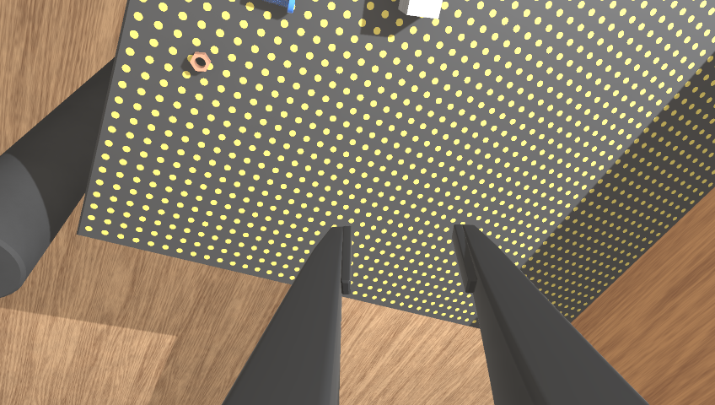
Q: How far away is the point at (328,161) from the hand's fingertips? Answer in centimeters.
A: 28.4 centimetres from the fingertips.
Q: How far should the end effector advance along its axis to be level with the nut? Answer in centimeters.
A: 23.0 centimetres forward.
Q: L/R offset to the nut from the tips? Answer in centimeters.
A: 13.9 centimetres to the left.
Q: For alignment with the point at (509,33), what lateral step should the arm take? Answer in centimeters.
A: Close to 11.8 centimetres to the right.
Q: how far is the hand from the point at (441,291) at the finger tips
Answer in centimeters.
A: Estimated at 43.6 centimetres.
Q: Along the viewing direction, how far away is the point at (509,33)? Answer in centimeters.
A: Estimated at 35.1 centimetres.
